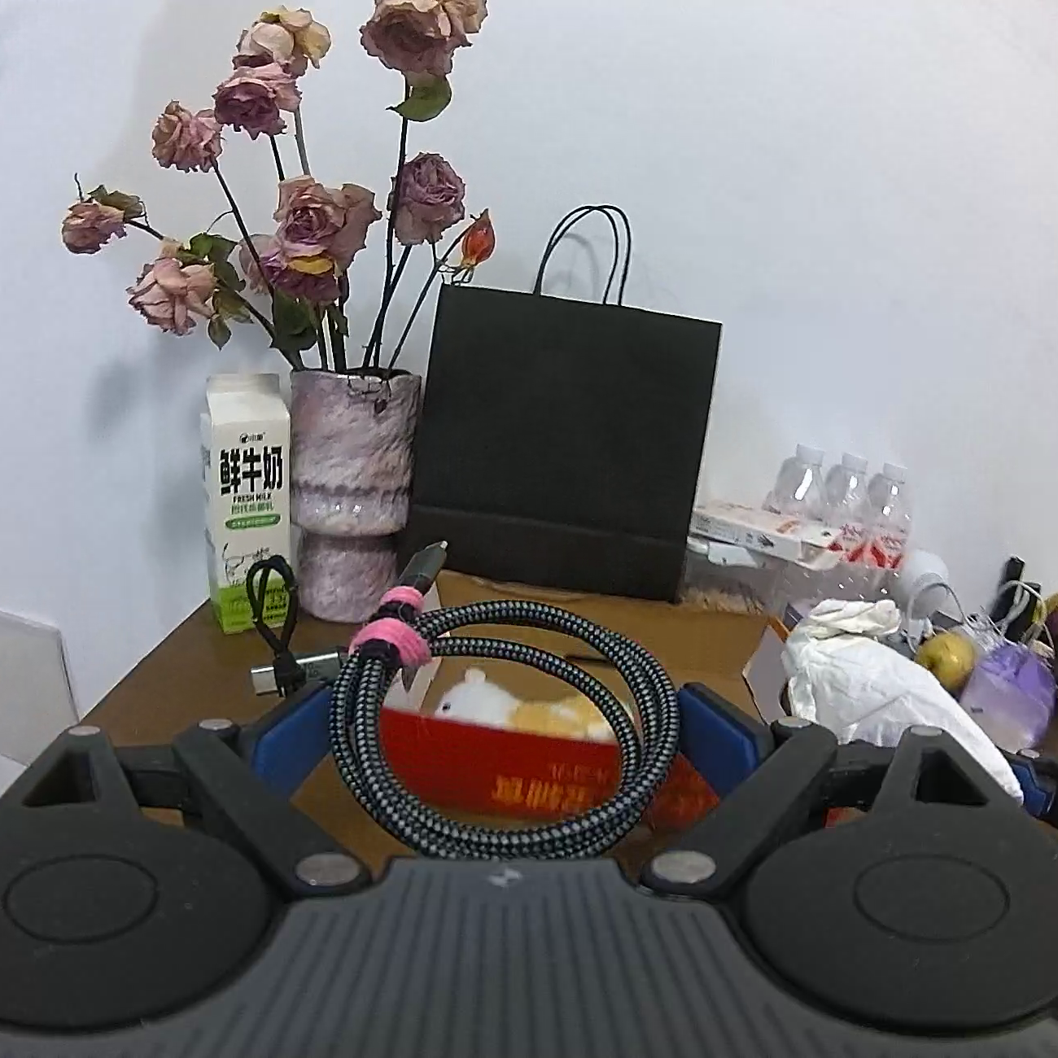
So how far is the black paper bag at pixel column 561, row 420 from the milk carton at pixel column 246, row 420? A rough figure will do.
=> 27 cm
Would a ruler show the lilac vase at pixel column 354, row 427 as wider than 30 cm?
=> Nope
